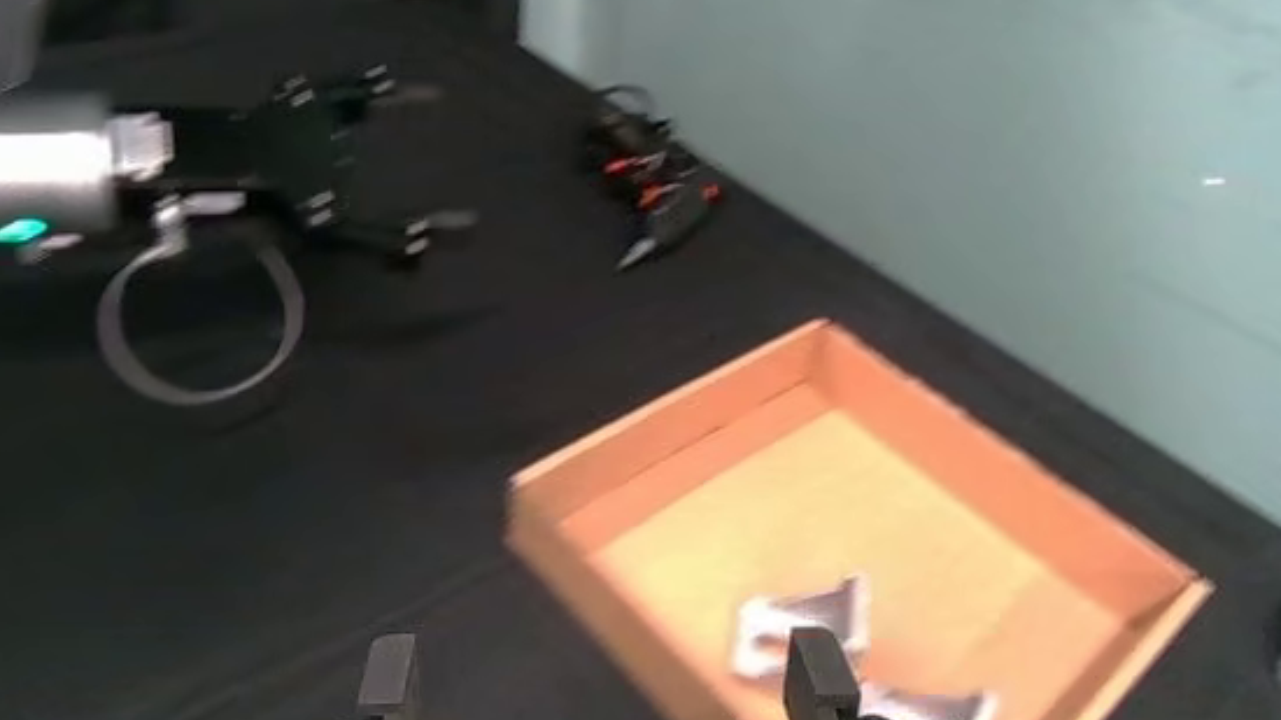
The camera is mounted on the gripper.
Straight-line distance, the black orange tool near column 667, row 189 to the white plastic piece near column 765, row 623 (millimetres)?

roughly 306 mm

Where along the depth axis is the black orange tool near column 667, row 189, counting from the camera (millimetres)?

roughly 588 mm

